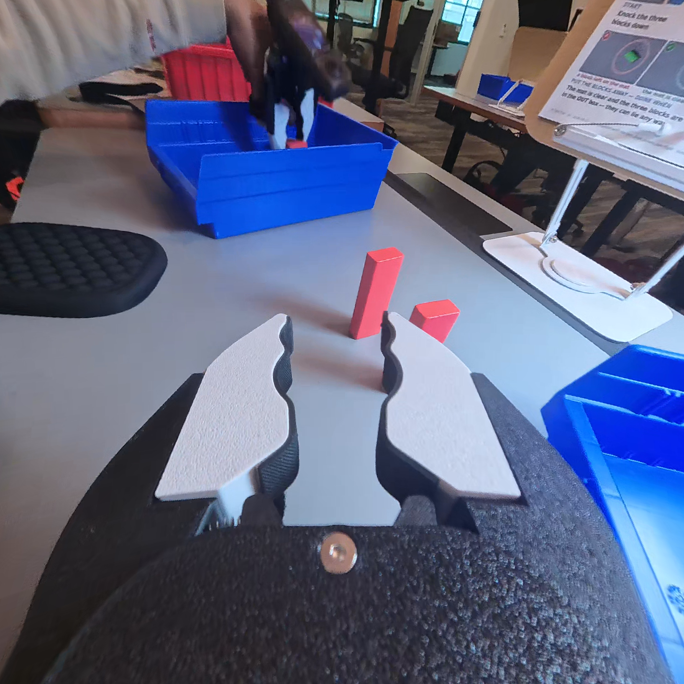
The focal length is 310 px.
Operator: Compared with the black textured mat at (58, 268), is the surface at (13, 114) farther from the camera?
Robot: yes
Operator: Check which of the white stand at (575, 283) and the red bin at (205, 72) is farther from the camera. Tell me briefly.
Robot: the red bin
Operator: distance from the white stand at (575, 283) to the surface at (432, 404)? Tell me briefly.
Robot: approx 0.462 meters
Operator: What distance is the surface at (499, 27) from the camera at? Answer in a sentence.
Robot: Its depth is about 3.848 meters.
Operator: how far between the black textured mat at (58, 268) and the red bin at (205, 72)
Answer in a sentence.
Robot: I get 0.643 meters.
